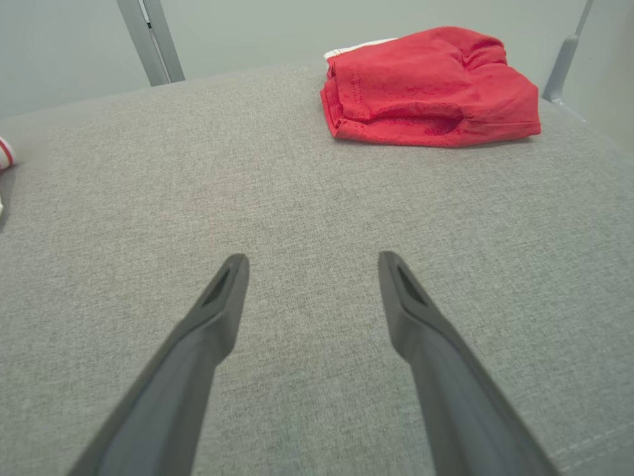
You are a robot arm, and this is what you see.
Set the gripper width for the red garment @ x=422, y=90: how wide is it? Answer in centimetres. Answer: about 16.1 cm
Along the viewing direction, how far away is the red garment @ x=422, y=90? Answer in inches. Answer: about 9.9 in
